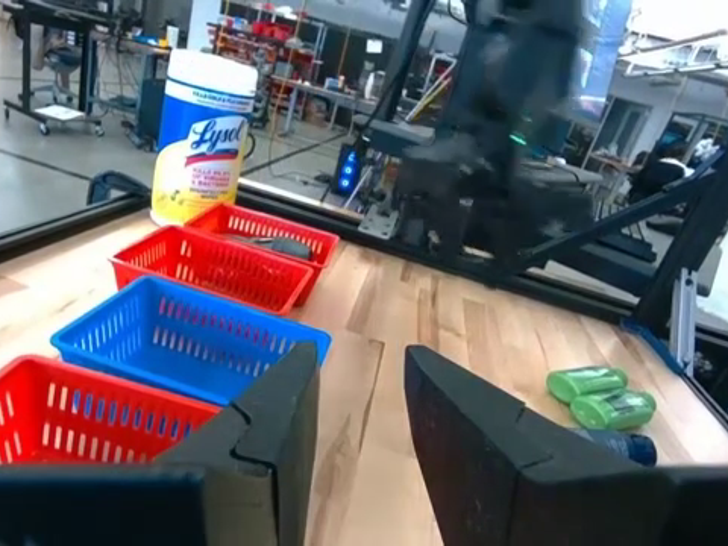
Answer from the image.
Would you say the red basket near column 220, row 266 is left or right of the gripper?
The red basket near column 220, row 266 lies to the gripper's left.
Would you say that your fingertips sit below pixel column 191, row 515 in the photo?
No.
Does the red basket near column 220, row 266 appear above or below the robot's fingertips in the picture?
The red basket near column 220, row 266 appears above the robot's fingertips in the picture.
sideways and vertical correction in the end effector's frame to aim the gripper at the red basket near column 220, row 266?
To center the red basket near column 220, row 266 on the tool axis, the gripper moves 0.109 meters to the left and 0.101 meters down.
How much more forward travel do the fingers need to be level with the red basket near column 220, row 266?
Depth-wise, along the approach, the red basket near column 220, row 266 lies in front of the fingers by 0.369 meters.
